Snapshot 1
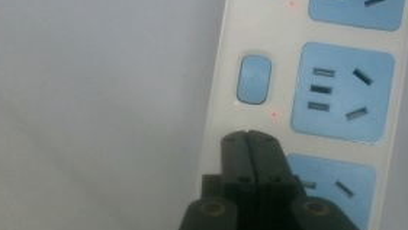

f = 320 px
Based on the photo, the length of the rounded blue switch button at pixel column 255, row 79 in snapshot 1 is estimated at 0.019 m.
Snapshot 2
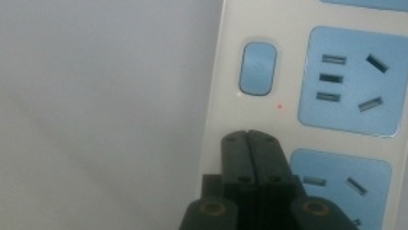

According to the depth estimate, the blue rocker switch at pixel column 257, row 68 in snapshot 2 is 0.111 m from the camera.
